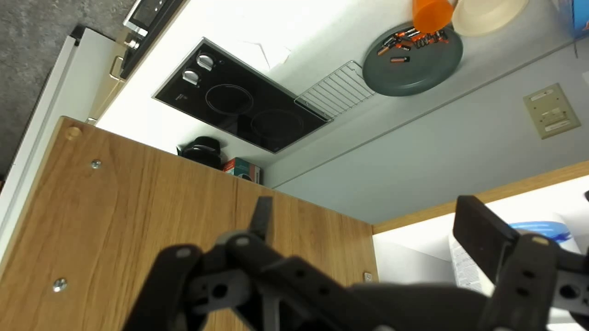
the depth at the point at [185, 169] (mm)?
359
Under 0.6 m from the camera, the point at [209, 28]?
no
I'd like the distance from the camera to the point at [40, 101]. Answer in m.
1.427
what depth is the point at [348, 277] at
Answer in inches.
18.6
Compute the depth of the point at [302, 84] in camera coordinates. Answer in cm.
101.4
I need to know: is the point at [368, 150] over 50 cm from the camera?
yes
